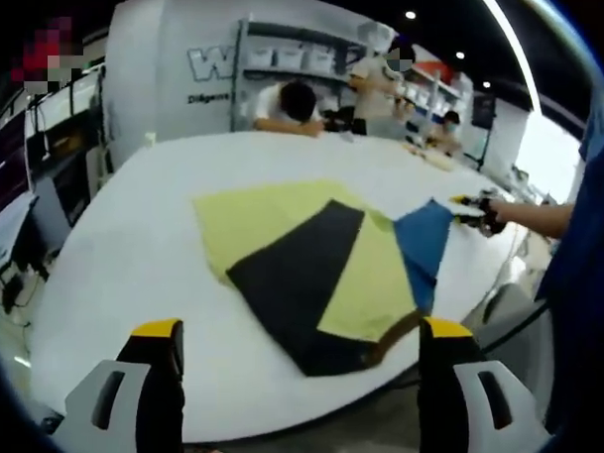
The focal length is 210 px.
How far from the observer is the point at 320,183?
57.9cm

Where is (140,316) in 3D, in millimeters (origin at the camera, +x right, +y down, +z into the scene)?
(-220, 121, 204)

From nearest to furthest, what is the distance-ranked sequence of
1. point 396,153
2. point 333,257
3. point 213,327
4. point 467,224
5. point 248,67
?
point 213,327
point 333,257
point 467,224
point 396,153
point 248,67

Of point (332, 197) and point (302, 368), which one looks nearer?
point (302, 368)

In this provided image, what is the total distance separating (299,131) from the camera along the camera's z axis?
3.584 ft

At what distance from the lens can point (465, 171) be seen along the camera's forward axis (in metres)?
1.24

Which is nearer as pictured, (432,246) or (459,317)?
(459,317)

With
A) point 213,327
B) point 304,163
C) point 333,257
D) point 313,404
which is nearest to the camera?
point 313,404

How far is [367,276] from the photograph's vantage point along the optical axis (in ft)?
1.05

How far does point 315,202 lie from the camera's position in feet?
1.61

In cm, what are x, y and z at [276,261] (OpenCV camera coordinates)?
(-4.0, 5.4, 32.6)

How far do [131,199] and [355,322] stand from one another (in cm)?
58.8

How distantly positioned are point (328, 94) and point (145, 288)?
10.432 ft

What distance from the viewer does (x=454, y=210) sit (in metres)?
0.58

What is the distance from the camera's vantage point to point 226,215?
41.0 cm

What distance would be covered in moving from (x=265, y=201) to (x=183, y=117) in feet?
8.71

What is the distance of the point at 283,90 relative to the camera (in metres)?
1.09

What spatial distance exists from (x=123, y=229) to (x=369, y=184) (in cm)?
67.5

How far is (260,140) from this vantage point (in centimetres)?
93.3

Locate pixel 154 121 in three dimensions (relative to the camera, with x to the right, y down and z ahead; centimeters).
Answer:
(-179.9, -129.7, 186.8)

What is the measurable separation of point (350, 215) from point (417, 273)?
19.3 centimetres

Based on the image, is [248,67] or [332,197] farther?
[248,67]

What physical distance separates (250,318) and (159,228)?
27.1 cm
